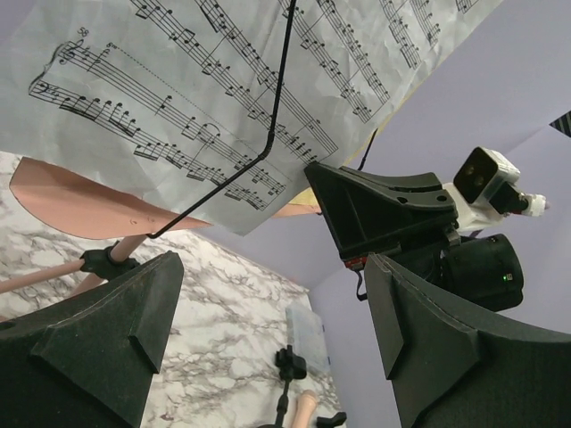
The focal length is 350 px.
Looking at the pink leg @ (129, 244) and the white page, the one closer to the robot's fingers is the white page.
